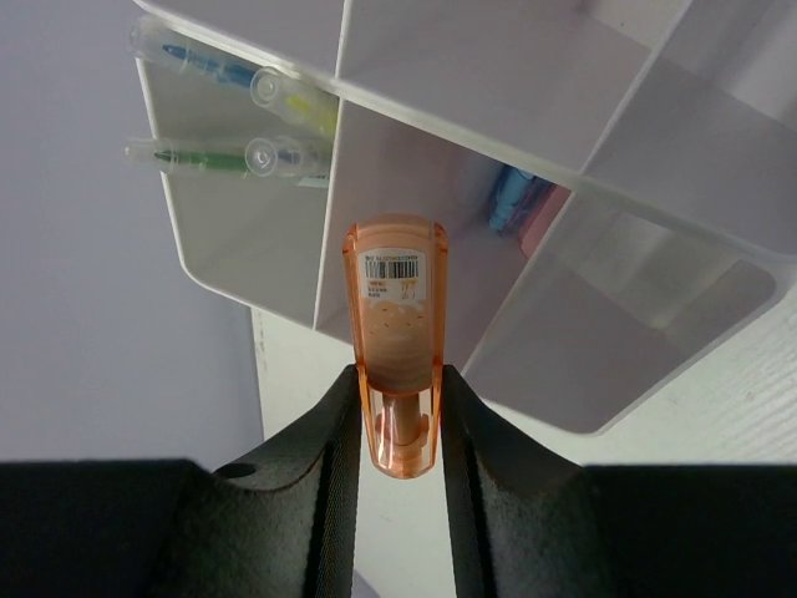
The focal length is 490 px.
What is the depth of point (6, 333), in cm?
37.4
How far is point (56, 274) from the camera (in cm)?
37.5
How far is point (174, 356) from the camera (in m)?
0.544
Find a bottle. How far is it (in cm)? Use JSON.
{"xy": [396, 252], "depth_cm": 11.1}
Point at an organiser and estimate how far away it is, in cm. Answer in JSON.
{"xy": [651, 109], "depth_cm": 10.2}
